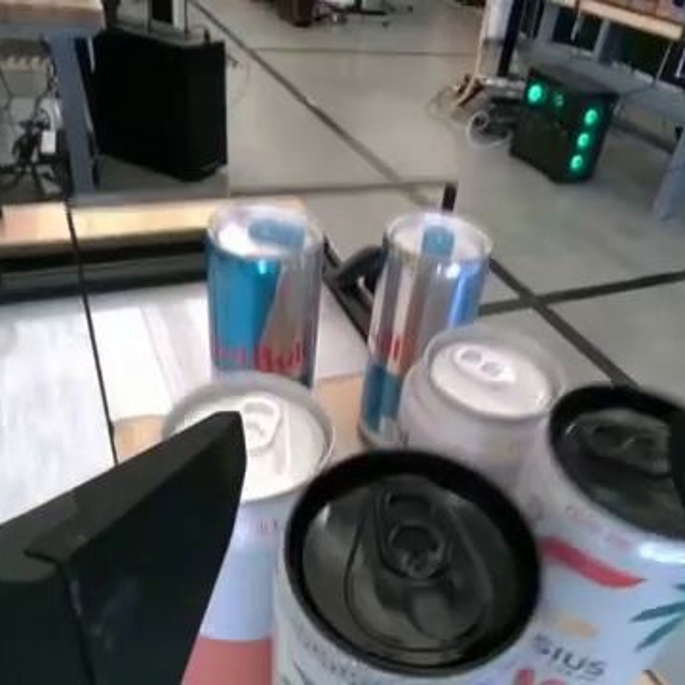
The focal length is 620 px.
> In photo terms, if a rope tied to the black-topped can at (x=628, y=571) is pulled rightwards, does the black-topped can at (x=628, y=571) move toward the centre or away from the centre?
away from the centre
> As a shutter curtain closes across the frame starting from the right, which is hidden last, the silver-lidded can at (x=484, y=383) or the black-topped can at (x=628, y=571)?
the silver-lidded can
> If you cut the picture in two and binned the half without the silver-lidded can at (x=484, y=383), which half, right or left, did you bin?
left
